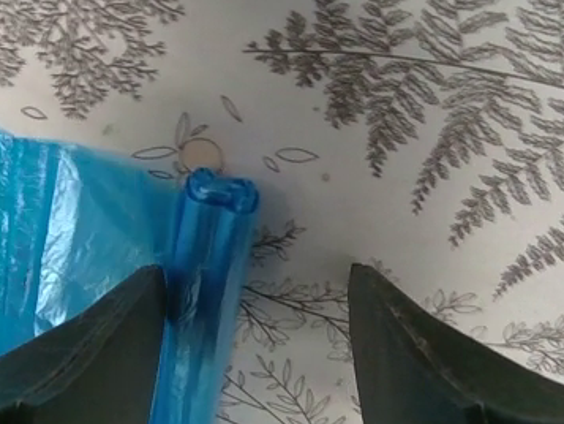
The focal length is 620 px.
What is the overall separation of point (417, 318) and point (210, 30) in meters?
0.07

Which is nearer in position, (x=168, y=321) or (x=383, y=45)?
(x=383, y=45)

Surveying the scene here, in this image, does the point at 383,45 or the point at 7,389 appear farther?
the point at 383,45

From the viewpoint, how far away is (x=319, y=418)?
0.17 metres

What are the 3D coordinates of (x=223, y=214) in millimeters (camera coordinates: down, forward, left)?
(1, 143, 14)

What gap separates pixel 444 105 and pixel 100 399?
90 mm

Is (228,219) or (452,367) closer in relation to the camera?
(452,367)

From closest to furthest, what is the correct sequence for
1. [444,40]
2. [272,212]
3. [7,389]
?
1. [7,389]
2. [444,40]
3. [272,212]

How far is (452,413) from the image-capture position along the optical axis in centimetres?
7.1

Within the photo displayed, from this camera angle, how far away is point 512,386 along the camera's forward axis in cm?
7.9

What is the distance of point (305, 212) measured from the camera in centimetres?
14.8

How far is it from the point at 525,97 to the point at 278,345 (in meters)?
0.09

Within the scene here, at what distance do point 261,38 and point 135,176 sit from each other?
0.04 meters

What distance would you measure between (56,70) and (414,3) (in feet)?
0.26

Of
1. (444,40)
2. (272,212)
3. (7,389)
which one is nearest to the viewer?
(7,389)

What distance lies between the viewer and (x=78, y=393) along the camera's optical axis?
0.264 feet

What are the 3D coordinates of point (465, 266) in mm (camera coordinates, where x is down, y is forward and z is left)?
(13, 150, -44)

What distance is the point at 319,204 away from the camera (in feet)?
0.48

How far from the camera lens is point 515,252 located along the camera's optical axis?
0.15 m

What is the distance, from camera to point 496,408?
6.8 centimetres

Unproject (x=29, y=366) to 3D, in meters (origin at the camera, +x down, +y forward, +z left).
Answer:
(0.021, 0.085, 0.035)

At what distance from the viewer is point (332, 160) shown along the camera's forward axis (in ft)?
0.46

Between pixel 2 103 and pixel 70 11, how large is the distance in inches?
1.14
